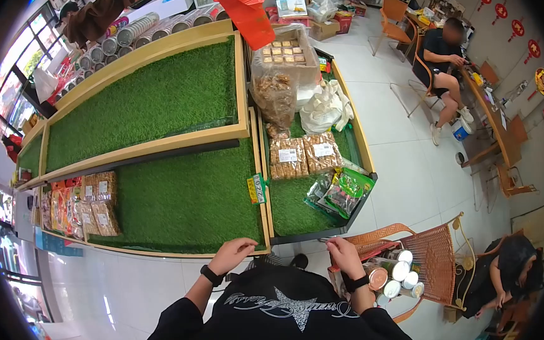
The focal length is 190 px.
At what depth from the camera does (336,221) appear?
82.2cm

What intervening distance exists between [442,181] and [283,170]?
1.818 metres

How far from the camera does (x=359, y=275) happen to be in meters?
0.381

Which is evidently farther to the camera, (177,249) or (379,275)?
(177,249)

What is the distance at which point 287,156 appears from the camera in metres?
0.878

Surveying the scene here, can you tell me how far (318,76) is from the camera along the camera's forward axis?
94.6 cm

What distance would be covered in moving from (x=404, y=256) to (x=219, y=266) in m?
0.772

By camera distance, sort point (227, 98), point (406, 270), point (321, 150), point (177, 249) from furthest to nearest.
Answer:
point (321, 150), point (177, 249), point (406, 270), point (227, 98)

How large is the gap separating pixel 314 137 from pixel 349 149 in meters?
0.207

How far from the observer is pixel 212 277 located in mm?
389

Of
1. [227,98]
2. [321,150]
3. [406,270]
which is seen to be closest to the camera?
[227,98]

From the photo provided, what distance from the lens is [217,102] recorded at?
0.468 meters

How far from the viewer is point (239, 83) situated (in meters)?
0.430

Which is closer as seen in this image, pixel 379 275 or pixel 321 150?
pixel 379 275

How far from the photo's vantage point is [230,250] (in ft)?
1.407

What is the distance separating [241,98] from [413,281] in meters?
0.972

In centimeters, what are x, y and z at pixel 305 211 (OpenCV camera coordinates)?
(15.1, 18.6, 85.0)

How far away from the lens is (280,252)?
1.332 meters

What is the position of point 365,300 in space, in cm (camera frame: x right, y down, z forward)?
(22.0, 31.7, 34.5)

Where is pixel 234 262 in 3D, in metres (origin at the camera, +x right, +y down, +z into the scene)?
(-0.090, 0.221, 0.418)

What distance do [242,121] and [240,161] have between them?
43.0cm

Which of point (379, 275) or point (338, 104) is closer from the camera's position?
point (379, 275)

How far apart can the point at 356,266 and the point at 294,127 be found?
76.6cm
